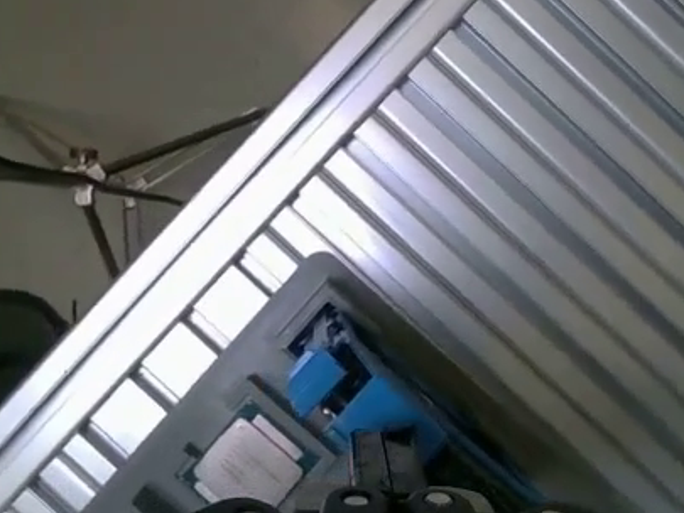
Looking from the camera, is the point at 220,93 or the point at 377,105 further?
the point at 220,93

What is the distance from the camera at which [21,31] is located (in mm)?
1117

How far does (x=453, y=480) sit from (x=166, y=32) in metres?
1.083

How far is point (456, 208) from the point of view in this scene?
33.7 cm

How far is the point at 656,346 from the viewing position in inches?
13.34

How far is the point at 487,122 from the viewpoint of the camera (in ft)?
1.105

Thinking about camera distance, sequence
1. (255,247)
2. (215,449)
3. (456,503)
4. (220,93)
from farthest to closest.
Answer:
(220,93), (255,247), (215,449), (456,503)

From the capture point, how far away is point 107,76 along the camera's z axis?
1118mm

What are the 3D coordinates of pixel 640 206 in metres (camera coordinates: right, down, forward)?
(0.150, -0.025, 0.337)

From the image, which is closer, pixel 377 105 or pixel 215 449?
pixel 215 449

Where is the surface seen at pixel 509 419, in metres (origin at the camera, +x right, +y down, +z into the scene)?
(0.084, 0.082, 0.338)

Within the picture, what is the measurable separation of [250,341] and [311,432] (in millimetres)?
53

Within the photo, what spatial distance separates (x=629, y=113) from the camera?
33.7 centimetres

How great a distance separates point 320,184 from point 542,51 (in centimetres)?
13.1

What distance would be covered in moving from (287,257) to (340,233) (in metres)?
0.029

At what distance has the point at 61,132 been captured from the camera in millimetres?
1119

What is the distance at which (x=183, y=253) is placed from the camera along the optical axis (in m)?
0.336

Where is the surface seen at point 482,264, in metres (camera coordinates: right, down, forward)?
(0.070, 0.004, 0.337)

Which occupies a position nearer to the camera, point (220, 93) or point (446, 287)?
point (446, 287)

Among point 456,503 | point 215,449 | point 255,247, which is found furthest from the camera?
point 255,247

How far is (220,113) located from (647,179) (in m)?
0.884

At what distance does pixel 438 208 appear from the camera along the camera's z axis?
337 millimetres

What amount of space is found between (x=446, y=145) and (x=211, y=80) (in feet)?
2.832
